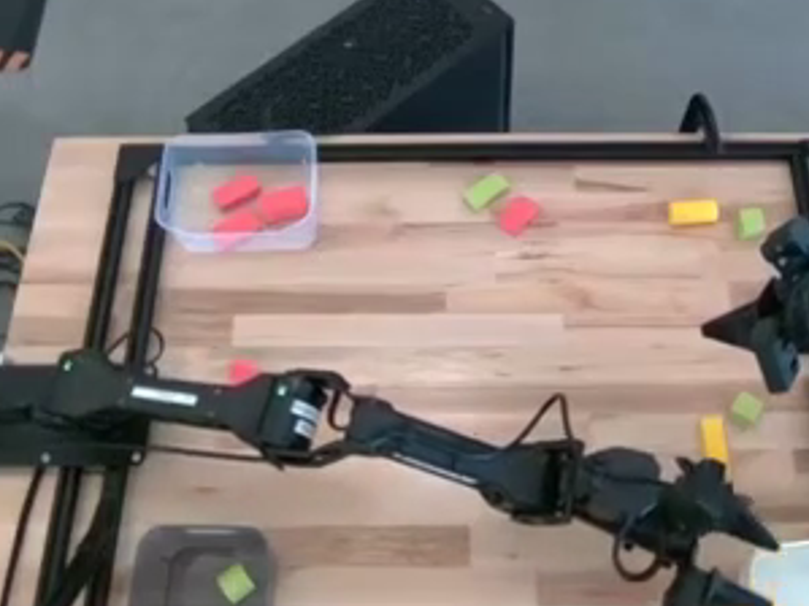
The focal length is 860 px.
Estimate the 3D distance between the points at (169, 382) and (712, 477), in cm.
54.7
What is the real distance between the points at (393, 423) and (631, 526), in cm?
25.5
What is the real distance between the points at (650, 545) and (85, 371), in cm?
60.8
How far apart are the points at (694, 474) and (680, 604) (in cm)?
12.0
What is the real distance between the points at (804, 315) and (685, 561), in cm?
27.4
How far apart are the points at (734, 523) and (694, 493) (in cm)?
11.0
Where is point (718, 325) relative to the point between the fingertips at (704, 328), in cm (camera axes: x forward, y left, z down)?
-2.1, -0.7, -0.4
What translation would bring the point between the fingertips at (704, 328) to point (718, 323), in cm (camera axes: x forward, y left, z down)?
-2.2, -0.6, -0.6
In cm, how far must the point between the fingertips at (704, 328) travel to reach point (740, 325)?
4.3
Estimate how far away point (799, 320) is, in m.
0.730
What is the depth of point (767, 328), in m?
0.681
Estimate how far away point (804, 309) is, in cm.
72.6
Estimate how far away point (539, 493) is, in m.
0.845
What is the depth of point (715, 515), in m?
0.796
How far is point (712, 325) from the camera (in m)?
0.793
